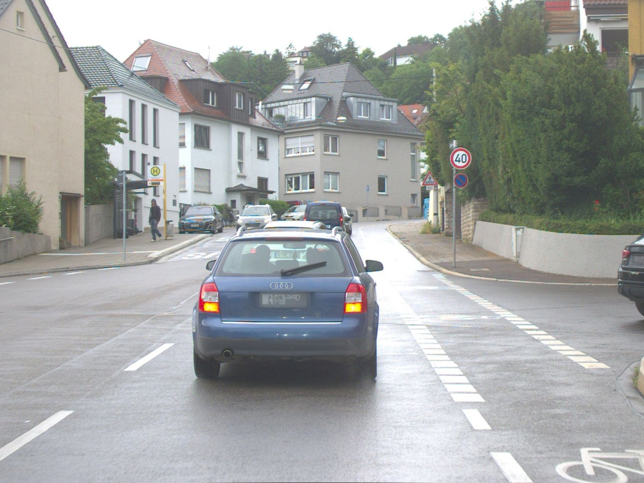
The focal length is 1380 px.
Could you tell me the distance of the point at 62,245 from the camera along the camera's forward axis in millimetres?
52272

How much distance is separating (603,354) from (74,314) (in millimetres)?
9750

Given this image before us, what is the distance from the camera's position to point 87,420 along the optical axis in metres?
10.8

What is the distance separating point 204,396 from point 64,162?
41.9m

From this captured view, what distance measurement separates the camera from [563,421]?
35.0 feet

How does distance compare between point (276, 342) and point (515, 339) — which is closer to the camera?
point (276, 342)

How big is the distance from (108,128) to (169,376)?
52152 mm

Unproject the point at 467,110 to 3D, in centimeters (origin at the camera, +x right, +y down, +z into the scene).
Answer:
(598, -537, 5664)

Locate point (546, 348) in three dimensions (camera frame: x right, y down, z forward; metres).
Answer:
(2.73, 1.29, 16.75)

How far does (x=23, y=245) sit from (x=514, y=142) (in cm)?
1663

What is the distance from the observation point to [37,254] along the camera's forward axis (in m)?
48.1

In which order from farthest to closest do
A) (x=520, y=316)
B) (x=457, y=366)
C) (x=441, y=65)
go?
1. (x=441, y=65)
2. (x=520, y=316)
3. (x=457, y=366)

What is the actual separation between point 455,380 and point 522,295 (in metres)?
15.0

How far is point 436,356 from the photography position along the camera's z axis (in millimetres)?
15685

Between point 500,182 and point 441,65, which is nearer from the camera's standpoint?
point 500,182

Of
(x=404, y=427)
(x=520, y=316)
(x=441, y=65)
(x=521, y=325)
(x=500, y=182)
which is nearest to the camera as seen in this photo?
(x=404, y=427)

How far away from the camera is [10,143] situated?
49796 millimetres

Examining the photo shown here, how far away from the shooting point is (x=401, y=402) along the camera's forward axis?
467 inches

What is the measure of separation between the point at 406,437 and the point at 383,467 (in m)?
1.19

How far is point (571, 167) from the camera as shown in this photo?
1425 inches

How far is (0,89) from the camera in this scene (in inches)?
1942

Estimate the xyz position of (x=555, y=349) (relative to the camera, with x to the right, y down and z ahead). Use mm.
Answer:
(2869, 1314, 16954)

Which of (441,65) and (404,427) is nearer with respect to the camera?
(404,427)
